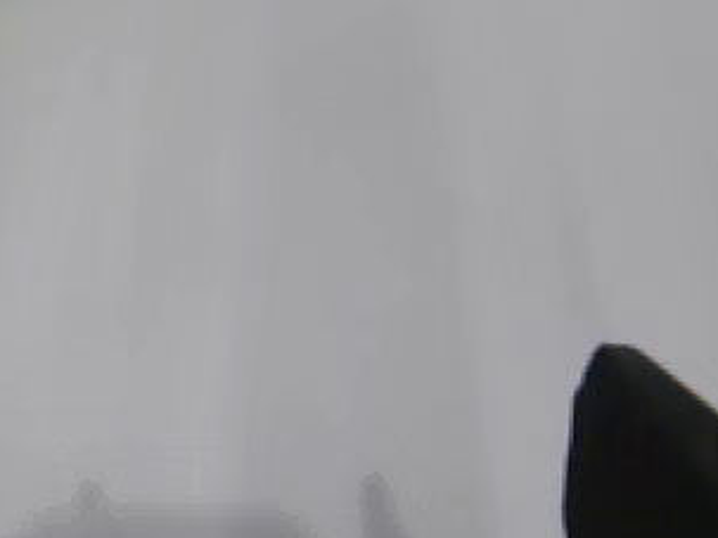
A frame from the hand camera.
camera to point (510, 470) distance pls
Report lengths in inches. 10.8
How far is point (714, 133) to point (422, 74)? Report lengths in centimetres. 8.2
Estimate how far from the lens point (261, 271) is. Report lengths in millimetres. 298
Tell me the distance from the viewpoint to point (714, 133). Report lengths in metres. 0.330
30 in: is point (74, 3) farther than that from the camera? No.
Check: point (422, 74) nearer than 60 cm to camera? Yes.
